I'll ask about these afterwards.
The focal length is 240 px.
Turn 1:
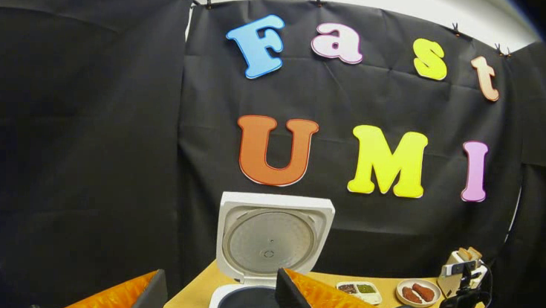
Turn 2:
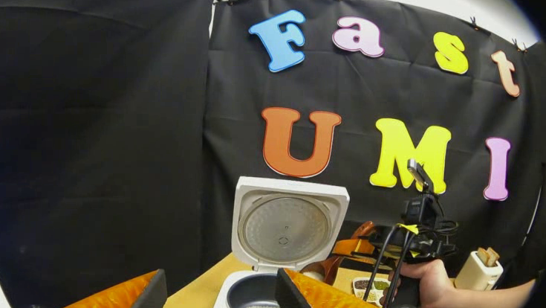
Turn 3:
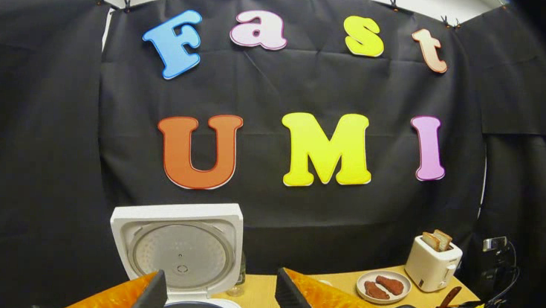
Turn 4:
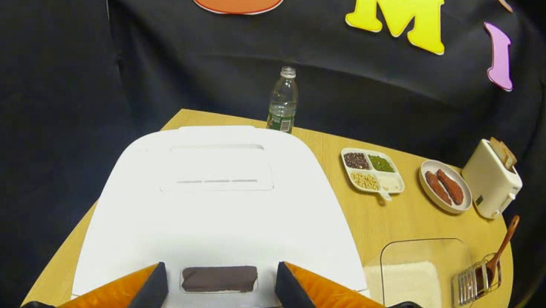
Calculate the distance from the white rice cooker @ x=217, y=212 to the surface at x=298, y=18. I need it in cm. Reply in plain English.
Straight-line distance, the white rice cooker @ x=217, y=212 to the surface at x=298, y=18: 58.7 centimetres.
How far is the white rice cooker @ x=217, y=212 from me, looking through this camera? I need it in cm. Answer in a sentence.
In this image, the depth of the white rice cooker @ x=217, y=212 is roughly 19.4 centimetres.
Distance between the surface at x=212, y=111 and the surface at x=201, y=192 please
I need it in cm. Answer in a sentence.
The real-world distance between the surface at x=212, y=111 and the surface at x=201, y=192 is approximately 52.0 centimetres.
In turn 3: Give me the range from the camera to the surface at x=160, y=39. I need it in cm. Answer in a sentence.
From the look of it, the surface at x=160, y=39 is 79.8 centimetres from the camera.
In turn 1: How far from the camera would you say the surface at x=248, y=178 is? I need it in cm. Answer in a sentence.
The distance between the camera and the surface at x=248, y=178 comes out to 90.9 centimetres.
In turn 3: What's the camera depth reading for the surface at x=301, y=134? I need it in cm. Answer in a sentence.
From the look of it, the surface at x=301, y=134 is 82.0 centimetres from the camera.
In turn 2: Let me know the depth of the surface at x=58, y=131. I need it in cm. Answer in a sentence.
The depth of the surface at x=58, y=131 is 44.7 centimetres.
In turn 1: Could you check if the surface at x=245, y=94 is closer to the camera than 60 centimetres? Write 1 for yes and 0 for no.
0
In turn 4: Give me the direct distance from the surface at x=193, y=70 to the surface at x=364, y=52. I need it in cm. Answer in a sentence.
The distance of the surface at x=193, y=70 from the surface at x=364, y=52 is about 48.3 centimetres.
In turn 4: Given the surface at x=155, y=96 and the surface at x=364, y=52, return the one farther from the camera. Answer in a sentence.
Of the pair the surface at x=155, y=96 and the surface at x=364, y=52, the one farther out is the surface at x=155, y=96.
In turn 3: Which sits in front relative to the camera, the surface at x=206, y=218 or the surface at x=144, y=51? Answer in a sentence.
In the comparison between the surface at x=206, y=218 and the surface at x=144, y=51, the closer to the camera is the surface at x=206, y=218.
